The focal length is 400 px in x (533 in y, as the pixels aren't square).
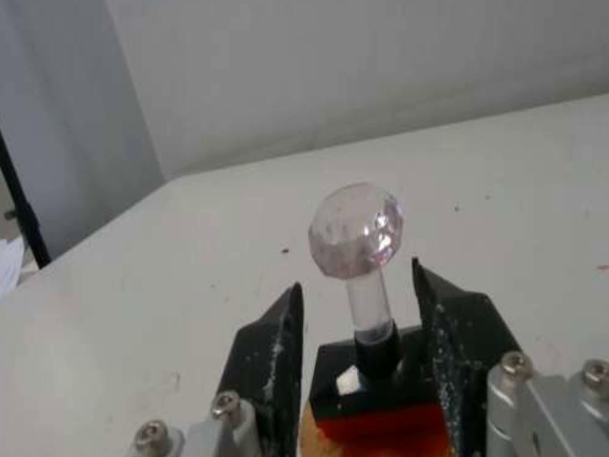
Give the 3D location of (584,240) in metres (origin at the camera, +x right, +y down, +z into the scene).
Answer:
(0.145, 0.004, 0.192)

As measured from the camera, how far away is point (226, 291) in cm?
27.6

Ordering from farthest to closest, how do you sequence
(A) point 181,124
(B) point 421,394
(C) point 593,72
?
1. (A) point 181,124
2. (C) point 593,72
3. (B) point 421,394

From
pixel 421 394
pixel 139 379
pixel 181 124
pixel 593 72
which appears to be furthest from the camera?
pixel 181 124

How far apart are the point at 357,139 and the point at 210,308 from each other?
0.251 metres

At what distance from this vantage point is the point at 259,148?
52.3 centimetres

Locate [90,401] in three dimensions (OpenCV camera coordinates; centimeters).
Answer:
(-11.9, 7.3, 22.7)

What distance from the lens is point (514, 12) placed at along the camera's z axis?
33.7cm

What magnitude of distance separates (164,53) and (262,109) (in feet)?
0.514

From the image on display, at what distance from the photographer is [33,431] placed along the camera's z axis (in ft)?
0.732

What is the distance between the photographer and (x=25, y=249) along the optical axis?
0.668m

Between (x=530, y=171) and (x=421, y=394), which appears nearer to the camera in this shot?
(x=421, y=394)

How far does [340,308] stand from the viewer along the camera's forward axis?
22.6 centimetres

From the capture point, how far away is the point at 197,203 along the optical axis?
463 millimetres

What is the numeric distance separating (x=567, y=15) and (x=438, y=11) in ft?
0.357

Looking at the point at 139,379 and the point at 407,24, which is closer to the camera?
the point at 139,379

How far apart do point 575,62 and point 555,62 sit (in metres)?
0.015

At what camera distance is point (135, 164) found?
670mm

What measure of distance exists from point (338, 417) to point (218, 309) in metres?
0.152

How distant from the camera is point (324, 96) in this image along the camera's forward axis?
0.450 meters

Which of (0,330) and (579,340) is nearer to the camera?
(579,340)

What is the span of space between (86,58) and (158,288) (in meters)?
0.450

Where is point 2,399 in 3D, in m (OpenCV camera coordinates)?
(-0.188, 0.081, 0.259)
